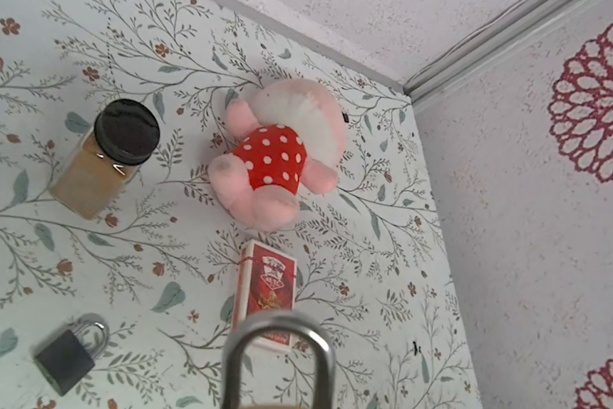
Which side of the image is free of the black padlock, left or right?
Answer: Right.
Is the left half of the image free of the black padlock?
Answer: No.
